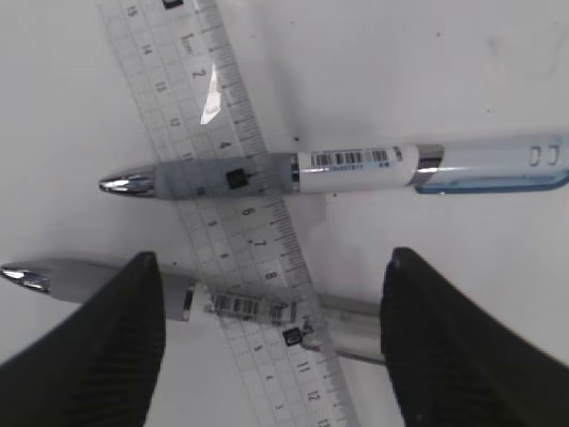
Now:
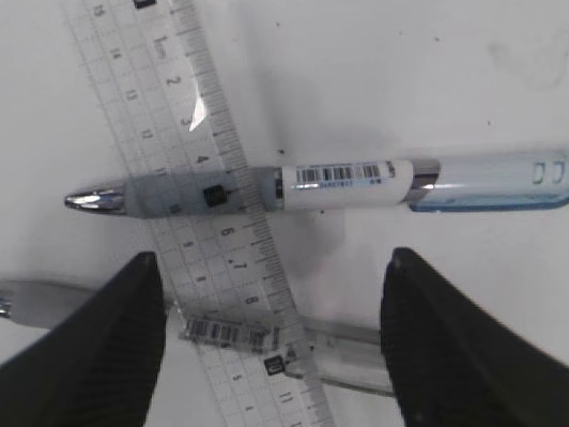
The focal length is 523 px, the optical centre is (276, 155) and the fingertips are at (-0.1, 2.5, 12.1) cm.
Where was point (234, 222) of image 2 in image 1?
[254, 203]
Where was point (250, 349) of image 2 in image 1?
[270, 321]
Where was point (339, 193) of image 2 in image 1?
[350, 176]
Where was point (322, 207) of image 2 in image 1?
[335, 189]
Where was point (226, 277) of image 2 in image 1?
[247, 254]
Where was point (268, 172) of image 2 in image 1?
[285, 157]
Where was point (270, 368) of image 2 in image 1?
[288, 339]
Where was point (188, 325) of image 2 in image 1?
[213, 299]
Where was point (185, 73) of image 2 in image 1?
[209, 66]
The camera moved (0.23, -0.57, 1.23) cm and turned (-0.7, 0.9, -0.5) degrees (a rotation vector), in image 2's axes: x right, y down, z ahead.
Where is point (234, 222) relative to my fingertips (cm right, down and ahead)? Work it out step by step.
In image 1: (254, 203)
Lens distortion: small
Corrected for the turn = (254, 203) rotated by (0.7, -0.9, 0.5) degrees = (245, 196)
Shift in y = 196 − 222 = -26 px
Pixels from centre = 196 − 155 = 41 px
Depth = (focal length × move down − pixels from centre × move ahead) / shift = (523 × (-0.57) − 41 × 1.23) / (-26) = (-298.11 − 50.43) / (-26) = -348.54 / (-26) = 13.4 cm
Right of the camera = (x − centre x) × depth / focal length = (234 − 276) × 13.4 / 523 = -1.1 cm
Down from the camera = (y − centre y) × depth / focal length = (222 − 155) × 13.4 / 523 = 1.7 cm
Offset = (right, down, depth) − fingertips = (-1.1, 1.7, 13.4) − (-0.1, 2.5, 12.1) = (-1.0, -0.8, 1.3) cm
Between the fingers? no
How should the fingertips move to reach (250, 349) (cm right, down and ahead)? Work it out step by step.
In image 1: (270, 321)
Lens distortion: small
Corrected for the turn = (270, 321) rotated by (0.7, -0.9, 0.5) degrees = (260, 314)
Shift in y = 314 − 349 = -35 px
Pixels from centre = 314 − 155 = 159 px
Depth = (focal length × move down − pixels from centre × move ahead) / shift = (523 × (-0.57) − 159 × 1.23) / (-35) = (-298.11 − 195.57) / (-35) = -493.68 / (-35) = 14.1 cm
Right of the camera = (x − centre x) × depth / focal length = (250 − 276) × 14.1 / 523 = -0.7 cm
Down from the camera = (y − centre y) × depth / focal length = (349 − 155) × 14.1 / 523 = 5.2 cm
Offset = (right, down, depth) − fingertips = (-0.7, 5.2, 14.1) − (-0.1, 2.5, 12.1) = (-0.6, 2.7, 2.0) cm
Between the fingers? no
